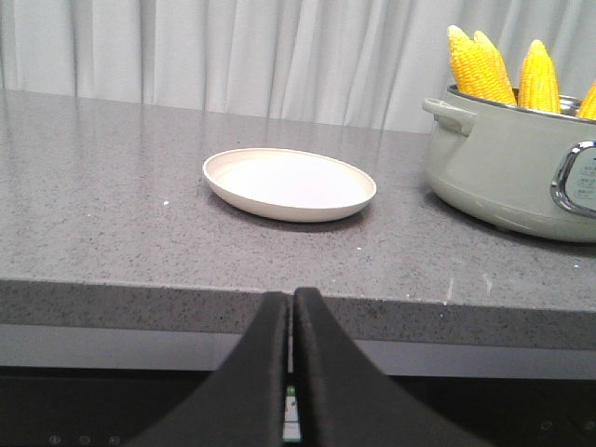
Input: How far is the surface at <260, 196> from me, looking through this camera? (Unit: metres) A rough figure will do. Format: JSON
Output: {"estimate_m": 0.51}
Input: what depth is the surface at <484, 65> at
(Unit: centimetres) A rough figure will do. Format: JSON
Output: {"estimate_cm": 52}
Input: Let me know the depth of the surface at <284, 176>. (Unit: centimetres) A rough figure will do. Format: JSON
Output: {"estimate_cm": 58}
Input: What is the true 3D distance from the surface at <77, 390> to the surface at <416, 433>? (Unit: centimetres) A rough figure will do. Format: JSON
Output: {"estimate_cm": 39}
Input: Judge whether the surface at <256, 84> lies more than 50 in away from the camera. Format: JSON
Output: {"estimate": false}
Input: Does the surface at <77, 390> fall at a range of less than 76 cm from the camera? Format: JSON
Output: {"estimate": true}
